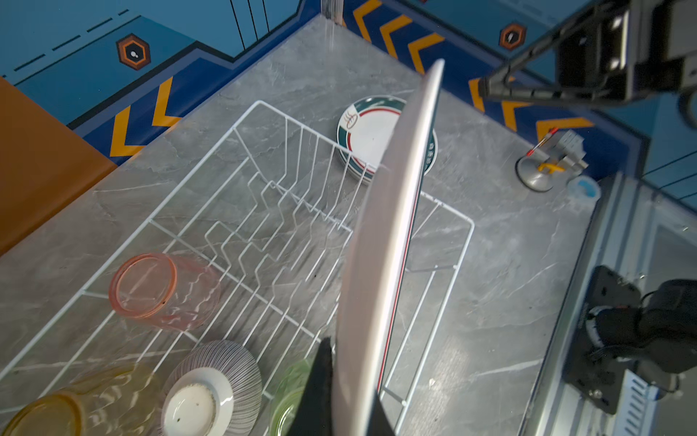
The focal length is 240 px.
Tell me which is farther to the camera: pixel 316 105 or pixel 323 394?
pixel 316 105

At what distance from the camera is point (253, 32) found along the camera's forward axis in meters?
0.510

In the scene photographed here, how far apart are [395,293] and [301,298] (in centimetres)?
32.3

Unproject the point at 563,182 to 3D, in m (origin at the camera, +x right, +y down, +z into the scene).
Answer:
(0.435, -0.056, 0.472)

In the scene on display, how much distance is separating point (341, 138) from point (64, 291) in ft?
1.508

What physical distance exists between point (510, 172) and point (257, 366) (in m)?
0.535

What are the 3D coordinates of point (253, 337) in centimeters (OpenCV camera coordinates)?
(-11.9, 16.0, 33.8)

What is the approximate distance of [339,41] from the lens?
1.873 feet

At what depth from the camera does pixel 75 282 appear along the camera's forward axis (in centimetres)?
34.8

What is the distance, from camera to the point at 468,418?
32.6cm

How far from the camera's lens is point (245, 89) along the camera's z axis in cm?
49.8

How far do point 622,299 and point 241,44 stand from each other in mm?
806

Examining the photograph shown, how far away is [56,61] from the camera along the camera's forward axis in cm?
30.7

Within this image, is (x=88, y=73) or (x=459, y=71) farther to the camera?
(x=459, y=71)

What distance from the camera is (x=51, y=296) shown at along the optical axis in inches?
13.36

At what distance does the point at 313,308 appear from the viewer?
1.177ft

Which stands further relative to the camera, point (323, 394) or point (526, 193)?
point (526, 193)

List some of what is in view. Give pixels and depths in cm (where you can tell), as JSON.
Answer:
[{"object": "upturned striped bowl", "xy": [210, 389], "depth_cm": 24.8}, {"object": "white wire dish rack", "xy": [264, 212]}]
